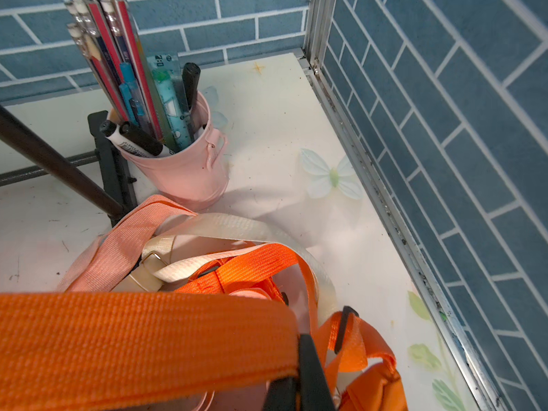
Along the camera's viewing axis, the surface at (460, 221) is 0.280m out.
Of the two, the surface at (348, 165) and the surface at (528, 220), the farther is the surface at (348, 165).
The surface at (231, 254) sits 0.268m from the camera.
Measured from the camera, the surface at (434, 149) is 0.292m away.
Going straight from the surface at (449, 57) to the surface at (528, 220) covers 0.180m.
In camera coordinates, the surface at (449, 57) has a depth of 0.247m.
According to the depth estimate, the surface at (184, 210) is 0.281m from the camera.
